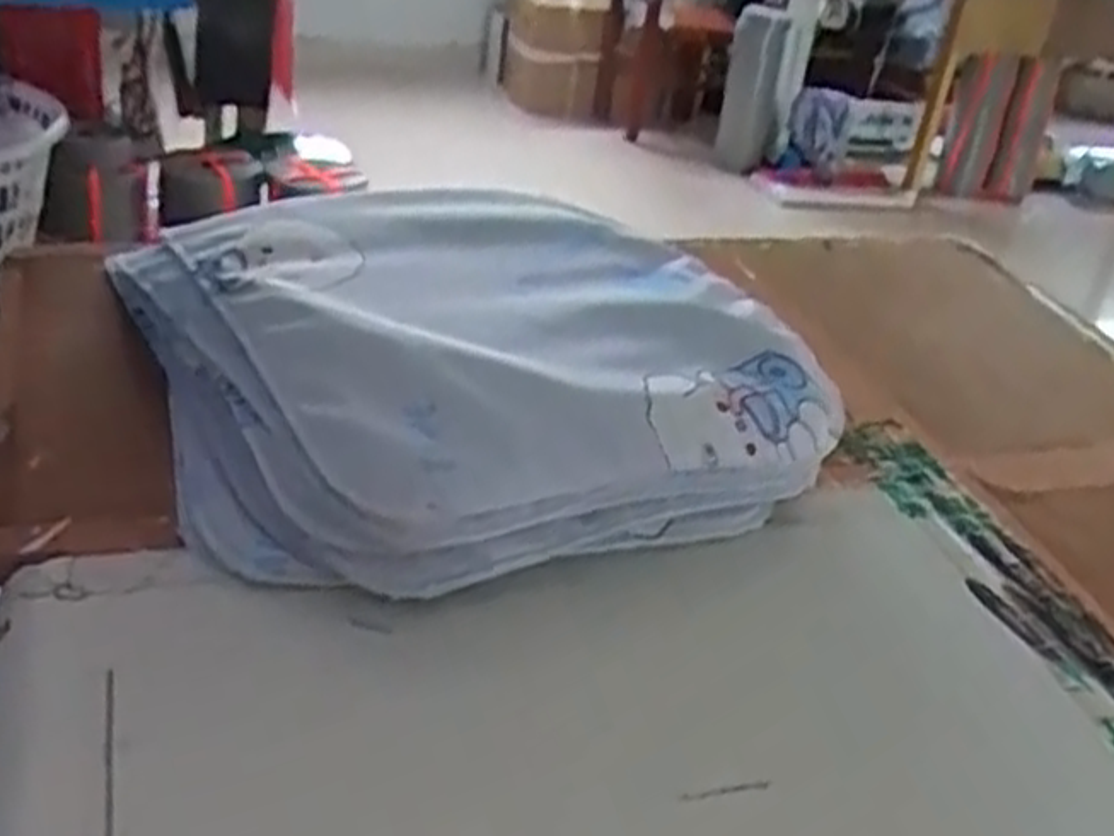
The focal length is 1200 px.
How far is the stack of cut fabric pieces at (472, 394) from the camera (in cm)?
75.2
